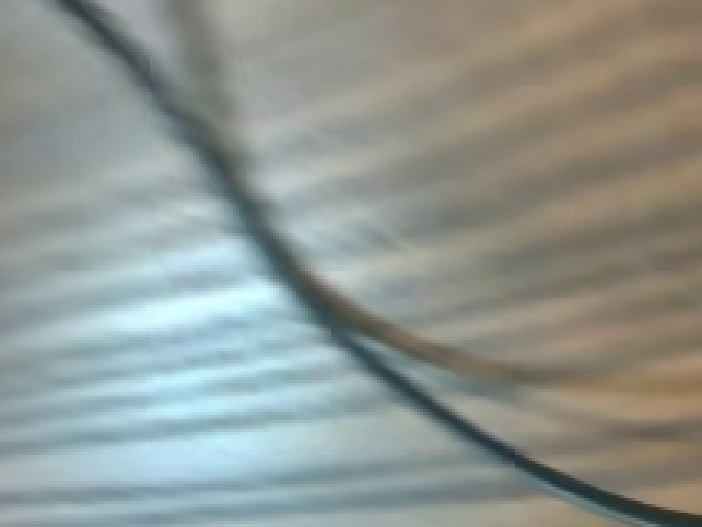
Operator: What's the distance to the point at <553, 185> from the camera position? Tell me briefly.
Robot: Its depth is about 129 mm.
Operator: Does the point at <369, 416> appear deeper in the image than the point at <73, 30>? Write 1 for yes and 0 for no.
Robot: 1
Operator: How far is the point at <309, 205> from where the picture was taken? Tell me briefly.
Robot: Somewhere near 140 mm.
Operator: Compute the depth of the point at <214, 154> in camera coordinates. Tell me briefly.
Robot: About 139 mm.
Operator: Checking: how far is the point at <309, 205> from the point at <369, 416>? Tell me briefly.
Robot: Looks like 41 mm.
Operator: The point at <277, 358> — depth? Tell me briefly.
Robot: The point at <277, 358> sits about 158 mm away.
